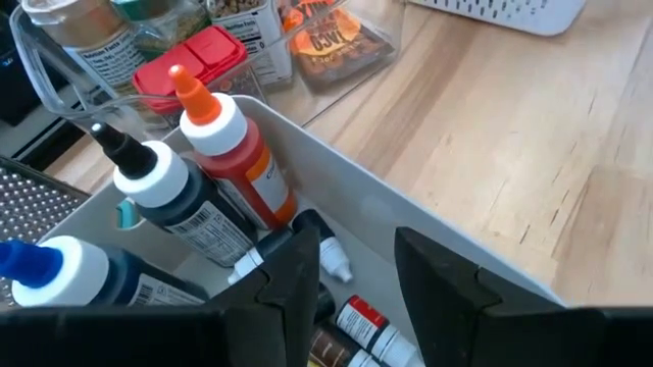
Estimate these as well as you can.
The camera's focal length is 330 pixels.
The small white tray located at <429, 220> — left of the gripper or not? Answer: nope
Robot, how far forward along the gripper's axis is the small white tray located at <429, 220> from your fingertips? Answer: The small white tray located at <429, 220> is 0.02 meters ahead.
